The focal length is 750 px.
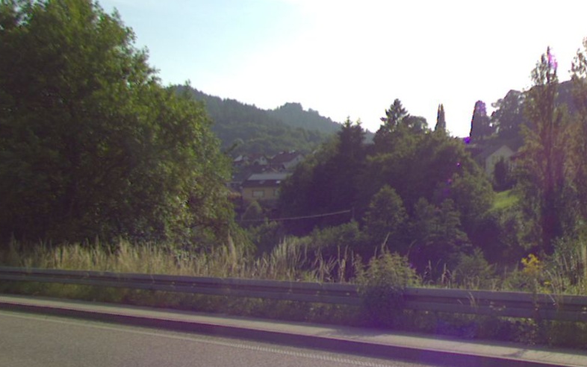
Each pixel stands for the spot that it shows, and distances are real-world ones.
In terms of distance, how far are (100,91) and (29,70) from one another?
2.20 metres

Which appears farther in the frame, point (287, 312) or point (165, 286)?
point (165, 286)

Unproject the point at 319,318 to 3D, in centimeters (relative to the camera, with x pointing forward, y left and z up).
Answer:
(1135, -42, -200)

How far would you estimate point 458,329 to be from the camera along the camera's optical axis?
29.5ft

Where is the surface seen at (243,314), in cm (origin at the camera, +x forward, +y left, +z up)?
(1280, 79, -215)

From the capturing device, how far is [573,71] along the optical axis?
7107 cm

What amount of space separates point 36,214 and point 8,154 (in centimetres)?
230

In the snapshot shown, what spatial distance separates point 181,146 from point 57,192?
410 cm

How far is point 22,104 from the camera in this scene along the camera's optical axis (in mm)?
23971

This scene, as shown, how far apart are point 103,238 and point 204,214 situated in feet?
34.4

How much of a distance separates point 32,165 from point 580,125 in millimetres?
60487

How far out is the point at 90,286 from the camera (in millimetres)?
16654

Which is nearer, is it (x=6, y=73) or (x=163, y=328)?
(x=163, y=328)

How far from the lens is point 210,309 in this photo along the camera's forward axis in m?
13.5

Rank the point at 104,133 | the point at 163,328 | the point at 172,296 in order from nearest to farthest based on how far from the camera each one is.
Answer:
the point at 163,328 → the point at 172,296 → the point at 104,133

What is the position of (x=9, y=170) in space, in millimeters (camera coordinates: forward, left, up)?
(22268, 7662, 308)

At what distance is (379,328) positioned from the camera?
10.4 meters

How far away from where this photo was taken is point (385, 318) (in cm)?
1018

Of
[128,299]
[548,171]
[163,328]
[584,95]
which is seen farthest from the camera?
[548,171]

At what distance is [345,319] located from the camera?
36.0ft

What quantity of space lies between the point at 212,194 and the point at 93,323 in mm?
22693

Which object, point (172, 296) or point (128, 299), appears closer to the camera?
point (172, 296)

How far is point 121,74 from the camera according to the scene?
24833mm
